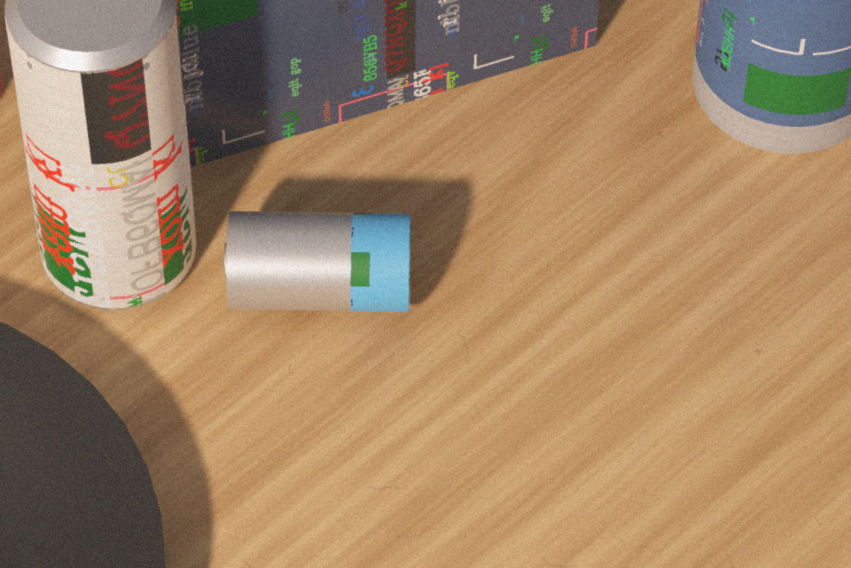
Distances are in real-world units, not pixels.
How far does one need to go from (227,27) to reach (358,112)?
0.080 meters

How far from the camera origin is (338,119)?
113.4 cm

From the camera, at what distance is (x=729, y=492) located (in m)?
1.048

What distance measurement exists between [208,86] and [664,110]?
16.6 centimetres

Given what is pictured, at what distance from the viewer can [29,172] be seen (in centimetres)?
105.0

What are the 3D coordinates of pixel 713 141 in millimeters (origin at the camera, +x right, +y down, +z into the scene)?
(101, -50, 1133)

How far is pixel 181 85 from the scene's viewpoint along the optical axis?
1024 mm

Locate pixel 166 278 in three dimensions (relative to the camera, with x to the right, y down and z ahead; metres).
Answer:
(-0.087, -0.002, 1.080)

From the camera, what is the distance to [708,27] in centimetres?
110.9

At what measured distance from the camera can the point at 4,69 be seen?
1149 millimetres

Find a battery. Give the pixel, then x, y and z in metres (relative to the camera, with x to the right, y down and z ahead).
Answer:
(317, 261), at (-0.036, -0.007, 1.064)

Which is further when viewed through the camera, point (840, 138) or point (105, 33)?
point (840, 138)

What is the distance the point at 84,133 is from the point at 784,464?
253 mm

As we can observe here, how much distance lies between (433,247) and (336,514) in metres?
0.112

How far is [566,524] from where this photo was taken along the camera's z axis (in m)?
1.041

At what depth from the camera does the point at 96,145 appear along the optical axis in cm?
101.1

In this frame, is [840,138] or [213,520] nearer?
[213,520]
